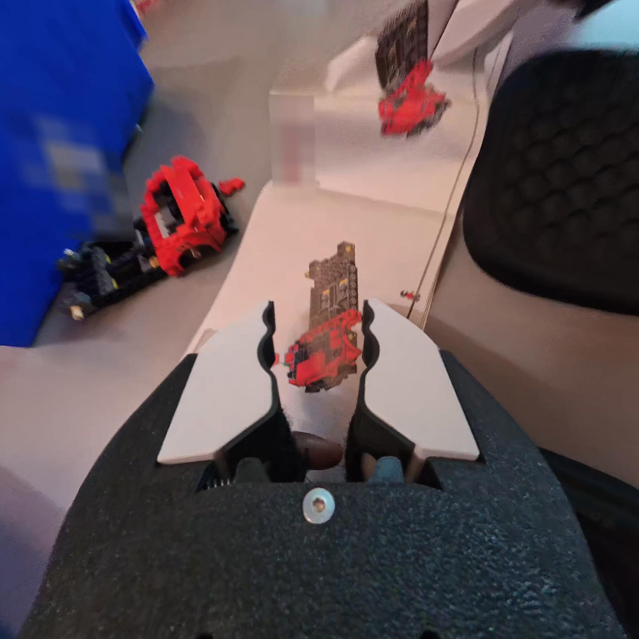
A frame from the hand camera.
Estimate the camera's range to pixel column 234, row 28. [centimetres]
Approx. 28.8 cm
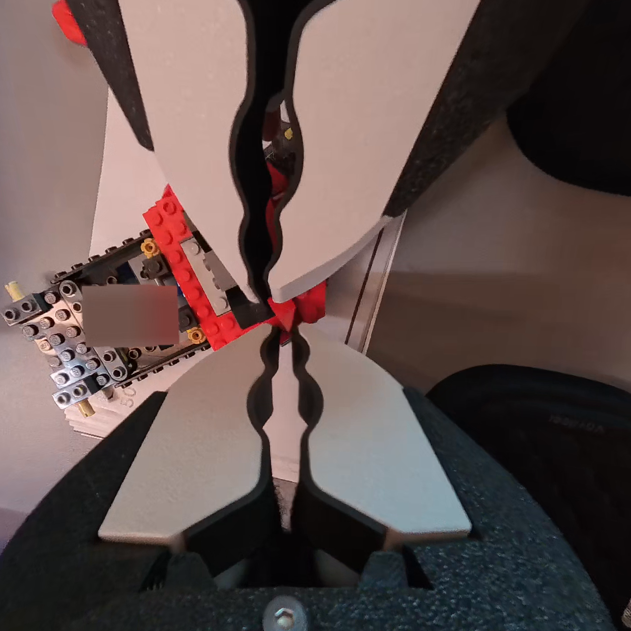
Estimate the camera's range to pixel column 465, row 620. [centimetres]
Approx. 4.7 cm
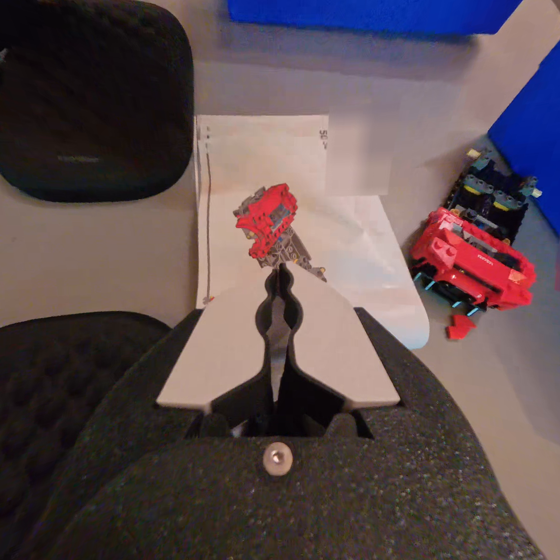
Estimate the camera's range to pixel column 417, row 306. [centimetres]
Approx. 15.1 cm
